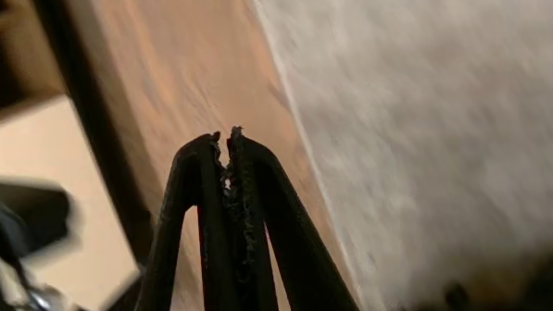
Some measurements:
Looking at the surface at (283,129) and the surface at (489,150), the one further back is the surface at (283,129).
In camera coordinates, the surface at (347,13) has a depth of 31.1 in.
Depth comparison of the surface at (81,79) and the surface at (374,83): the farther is the surface at (81,79).
